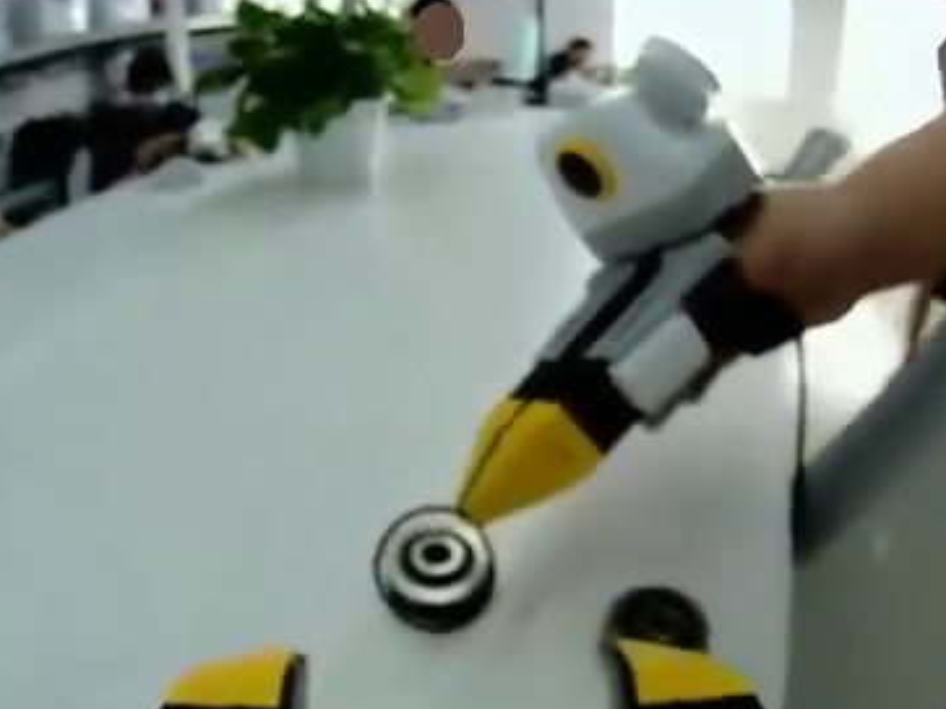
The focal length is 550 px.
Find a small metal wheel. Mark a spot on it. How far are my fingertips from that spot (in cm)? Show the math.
Where the fingertips would meet: pixel (464, 657), depth: about 11.6 cm
Small metal wheel: pixel (433, 566), depth: about 20.9 cm
Ahead = object depth - fingertip depth = 20.9 - 11.6 = 9.3 cm
Right of the fingertips: about -0.9 cm
Down from the fingertips: about 0.7 cm
Straight-line distance = sqrt(ahead^2 + right^2 + down^2) = sqrt(9.3^2 + (-0.9)^2 + 0.7^2) = 9.4 cm
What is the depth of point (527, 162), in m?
0.912
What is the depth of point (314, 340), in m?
0.395
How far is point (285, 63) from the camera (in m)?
0.636
